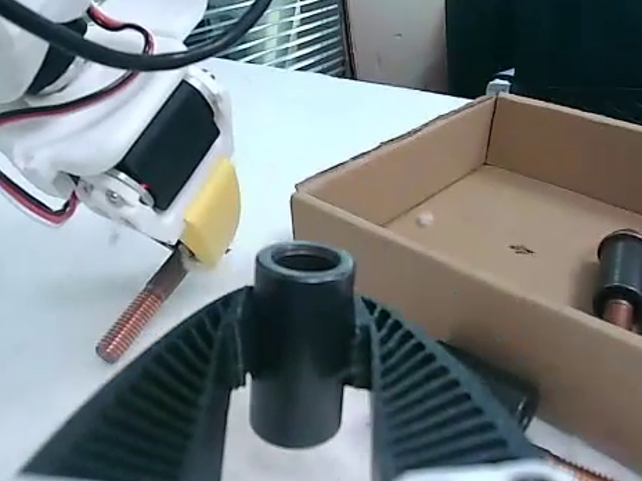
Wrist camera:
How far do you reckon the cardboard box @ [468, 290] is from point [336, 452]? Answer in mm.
73 millimeters
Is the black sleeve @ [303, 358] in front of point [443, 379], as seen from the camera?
no
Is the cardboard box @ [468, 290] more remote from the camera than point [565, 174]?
no
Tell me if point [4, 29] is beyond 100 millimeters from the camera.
yes
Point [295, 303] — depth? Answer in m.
0.121 meters
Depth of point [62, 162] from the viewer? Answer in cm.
21.8 centimeters
